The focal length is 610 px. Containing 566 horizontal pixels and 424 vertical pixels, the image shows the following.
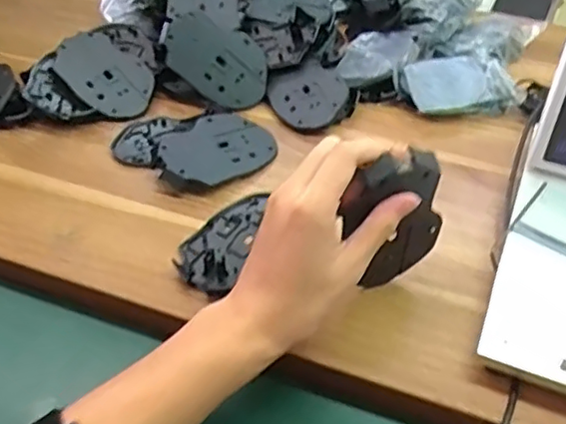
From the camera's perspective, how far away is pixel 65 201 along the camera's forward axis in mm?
501

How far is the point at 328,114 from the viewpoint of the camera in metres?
0.595

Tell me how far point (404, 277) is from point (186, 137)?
0.782 feet

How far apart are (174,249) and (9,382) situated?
12.15 inches

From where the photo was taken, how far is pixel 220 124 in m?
0.572

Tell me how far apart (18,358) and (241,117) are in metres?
0.336

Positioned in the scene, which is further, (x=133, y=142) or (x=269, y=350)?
(x=133, y=142)

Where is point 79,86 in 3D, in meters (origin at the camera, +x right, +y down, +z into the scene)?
(-0.200, -0.124, 0.606)

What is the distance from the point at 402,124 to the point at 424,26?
149 millimetres

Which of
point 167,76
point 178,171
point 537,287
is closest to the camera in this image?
point 537,287

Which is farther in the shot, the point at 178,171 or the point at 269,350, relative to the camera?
the point at 178,171

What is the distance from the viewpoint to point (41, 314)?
0.608 metres

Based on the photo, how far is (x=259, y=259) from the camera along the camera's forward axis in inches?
14.48

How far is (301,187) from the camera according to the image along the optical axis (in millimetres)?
363

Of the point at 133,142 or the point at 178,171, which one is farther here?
the point at 133,142

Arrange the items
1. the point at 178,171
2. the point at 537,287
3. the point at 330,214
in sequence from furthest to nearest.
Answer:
1. the point at 178,171
2. the point at 537,287
3. the point at 330,214

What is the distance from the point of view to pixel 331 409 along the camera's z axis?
0.413 metres

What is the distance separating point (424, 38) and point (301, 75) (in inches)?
6.47

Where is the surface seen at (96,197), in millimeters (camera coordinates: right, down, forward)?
(-152, -12, 502)

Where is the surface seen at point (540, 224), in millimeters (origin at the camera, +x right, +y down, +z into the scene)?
(203, 10, 472)

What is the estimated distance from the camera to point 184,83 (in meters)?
0.622

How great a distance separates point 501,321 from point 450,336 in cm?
4.0

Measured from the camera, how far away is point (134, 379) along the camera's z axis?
0.347 m
